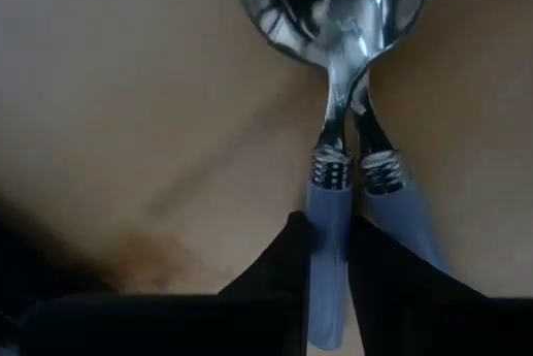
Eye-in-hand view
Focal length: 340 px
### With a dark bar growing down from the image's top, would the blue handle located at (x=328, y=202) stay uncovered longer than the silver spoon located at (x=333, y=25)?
yes

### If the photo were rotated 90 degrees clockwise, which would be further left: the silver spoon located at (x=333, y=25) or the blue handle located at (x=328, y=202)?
the blue handle

